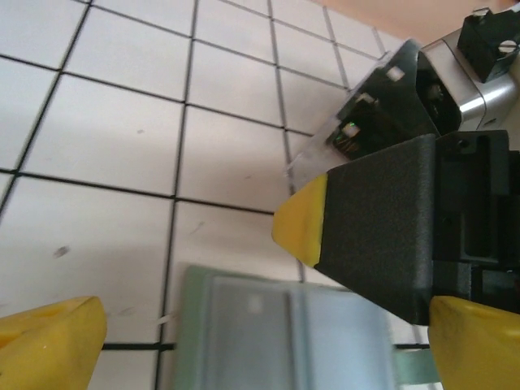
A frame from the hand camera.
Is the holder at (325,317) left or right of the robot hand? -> right
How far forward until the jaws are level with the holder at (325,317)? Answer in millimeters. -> 101
